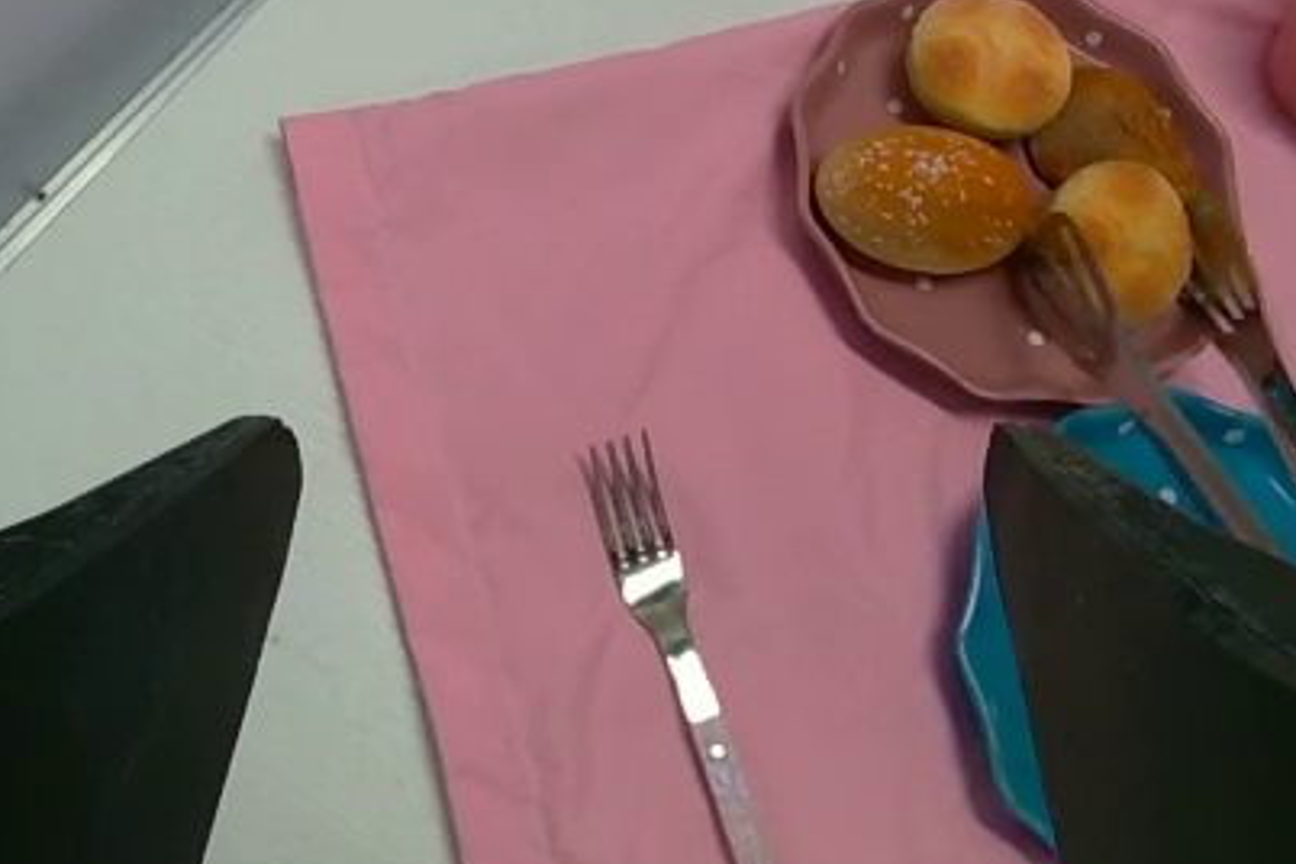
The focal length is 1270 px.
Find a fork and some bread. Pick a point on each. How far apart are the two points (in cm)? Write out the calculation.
Fork: at (623, 485), depth ≈ 45.5 cm
Bread: at (988, 59), depth ≈ 49.9 cm
Difference across the image ≈ 21.5 cm
Depth difference = 49.9 − 45.5 = 4.4 cm
Distance = √(difference across the image² + depth difference²) = √(21.5² + 4.4²) = 21.9 cm
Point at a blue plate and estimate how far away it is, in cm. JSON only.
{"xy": [1233, 436], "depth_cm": 49.7}
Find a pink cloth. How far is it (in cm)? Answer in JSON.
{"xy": [559, 259], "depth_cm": 48.2}
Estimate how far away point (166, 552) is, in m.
0.114
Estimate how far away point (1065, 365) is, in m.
0.501
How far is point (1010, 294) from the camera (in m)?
0.508
